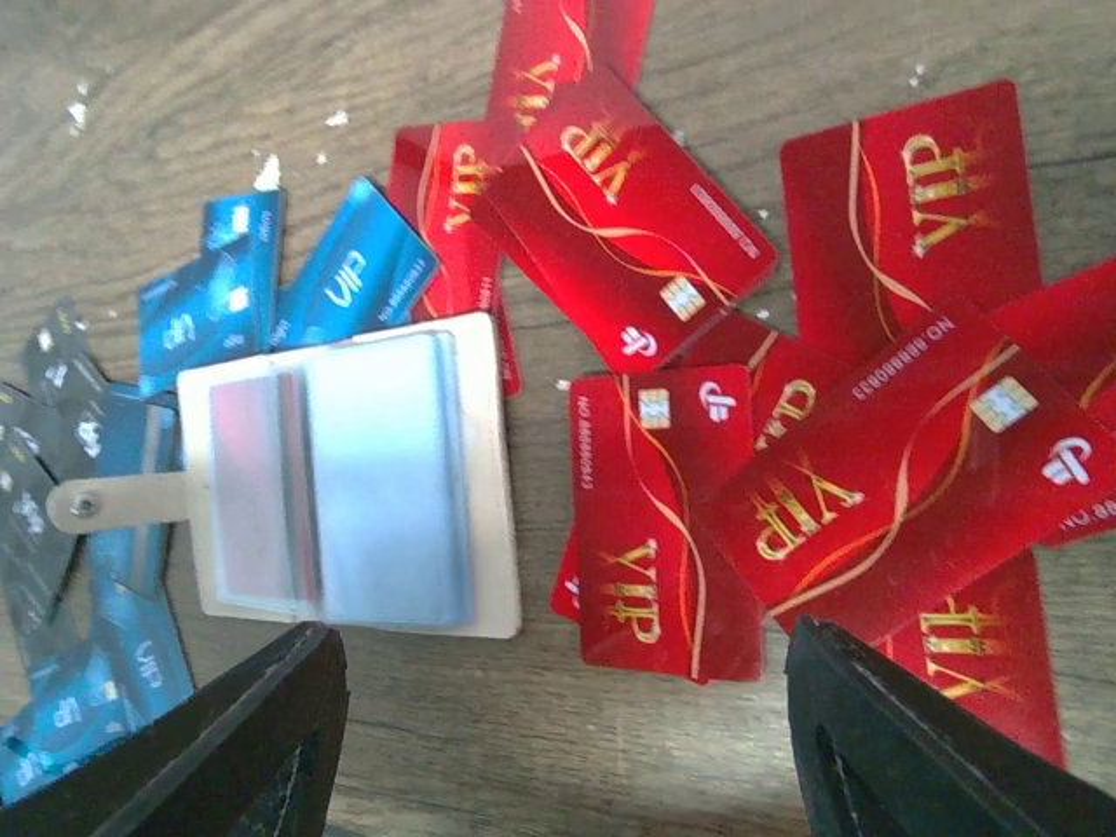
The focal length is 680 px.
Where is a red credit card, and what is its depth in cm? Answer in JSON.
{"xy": [633, 239], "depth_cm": 19.9}
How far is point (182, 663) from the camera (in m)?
0.30
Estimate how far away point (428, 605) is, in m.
0.22
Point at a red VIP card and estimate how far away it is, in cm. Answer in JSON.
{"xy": [909, 201], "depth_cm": 16.6}
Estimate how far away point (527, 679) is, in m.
0.21
